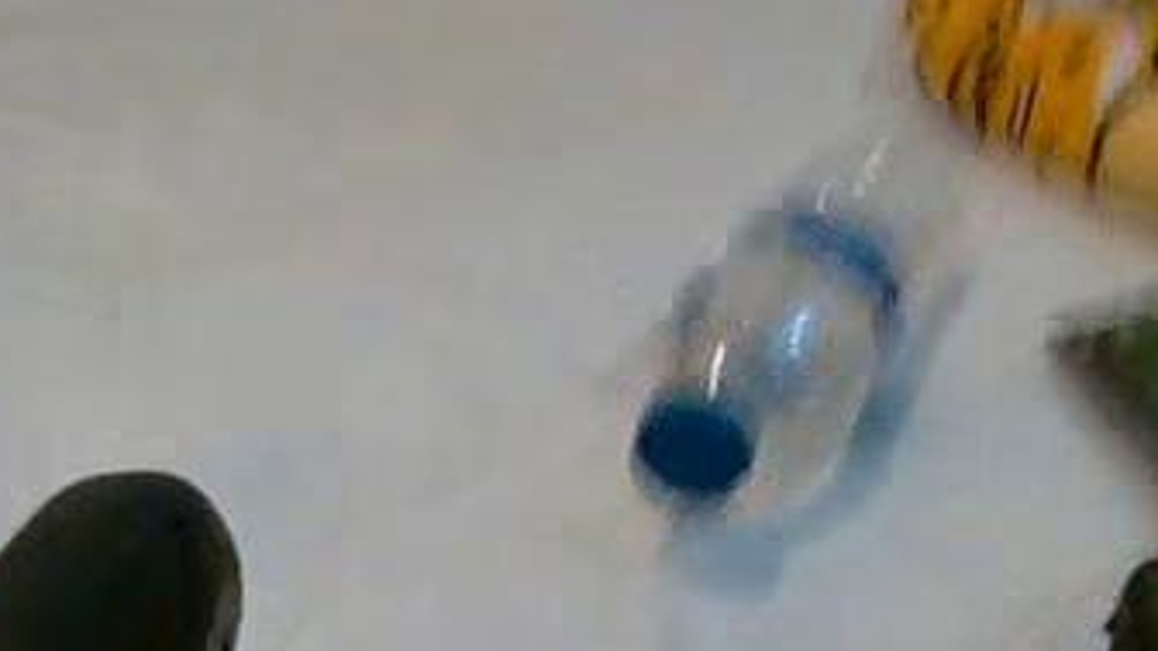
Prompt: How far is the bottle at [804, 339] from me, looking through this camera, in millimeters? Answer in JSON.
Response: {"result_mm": 400}

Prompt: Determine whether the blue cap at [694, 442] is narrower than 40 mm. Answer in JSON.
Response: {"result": true}

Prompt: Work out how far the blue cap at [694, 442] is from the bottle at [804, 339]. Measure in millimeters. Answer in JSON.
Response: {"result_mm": 63}

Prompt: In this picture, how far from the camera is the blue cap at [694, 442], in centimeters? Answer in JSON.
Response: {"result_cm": 35.7}

